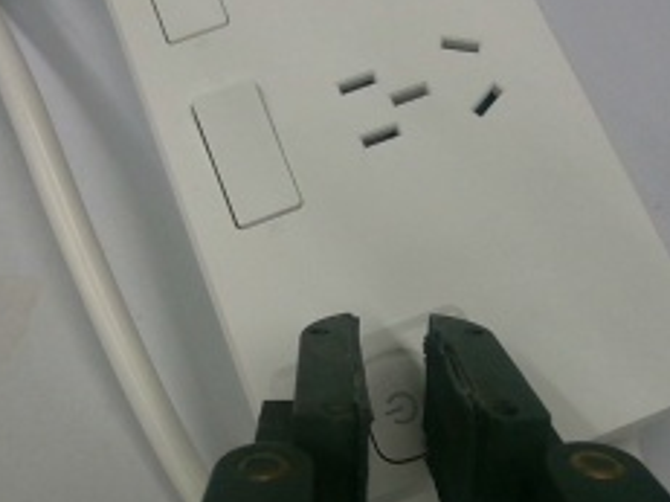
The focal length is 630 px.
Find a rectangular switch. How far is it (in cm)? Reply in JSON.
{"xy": [245, 155], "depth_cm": 12.5}
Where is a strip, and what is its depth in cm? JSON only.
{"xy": [419, 184], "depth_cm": 12.4}
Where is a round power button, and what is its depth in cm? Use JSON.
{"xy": [395, 407], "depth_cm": 9.5}
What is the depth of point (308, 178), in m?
0.124
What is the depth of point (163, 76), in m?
0.130
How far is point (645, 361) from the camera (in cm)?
11.6
